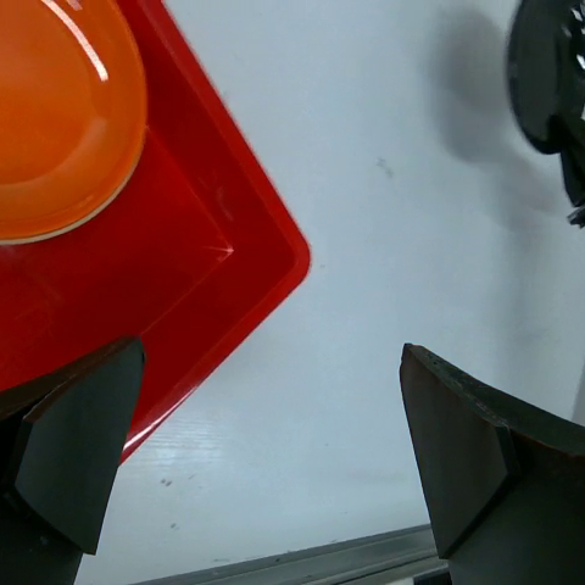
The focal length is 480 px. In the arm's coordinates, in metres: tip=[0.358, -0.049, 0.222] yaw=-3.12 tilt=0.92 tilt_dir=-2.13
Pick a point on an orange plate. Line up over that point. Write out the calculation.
Orange plate: pixel (23, 92)
Spot straight below the gripper: (97, 282)
Offset right in the image ≈ -0.042 m
Offset up in the image ≈ 0.106 m
Image right, in the arm's axes = (cos(yaw), sin(yaw)) = (cos(-3.12), sin(-3.12)) = (-1.000, -0.022)
Image up, in the arm's axes = (-sin(yaw), cos(yaw)) = (0.022, -1.000)
Move = offset right · image right + offset up · image up = -0.042 · (-1.000, -0.022) + 0.106 · (0.022, -1.000) = (0.044, -0.105) m
New position = tip + move = (0.358, -0.049) + (0.044, -0.105) = (0.402, -0.154) m
Length of the move = √(0.044² + (-0.105)²) = 0.114 m
Already lined up (within 0.02 m)? 0.114 ≥ 0.02, so no
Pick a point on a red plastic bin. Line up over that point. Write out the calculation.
Red plastic bin: pixel (194, 255)
Spot straight below the gripper: (97, 282)
Offset right in the image ≈ 0.069 m
Offset up in the image ≈ 0.016 m
Image right, in the arm's axes = (cos(yaw), sin(yaw)) = (cos(-3.12), sin(-3.12)) = (-1.000, -0.022)
Image up, in the arm's axes = (-sin(yaw), cos(yaw)) = (0.022, -1.000)
Move = offset right · image right + offset up · image up = 0.069 · (-1.000, -0.022) + 0.016 · (0.022, -1.000) = (-0.069, -0.018) m
New position = tip + move = (0.358, -0.049) + (-0.069, -0.018) = (0.289, -0.067) m
Length of the move = √((-0.069)² + (-0.018)²) = 0.071 m
Already lined up (within 0.02 m)? 0.071 ≥ 0.02, so no
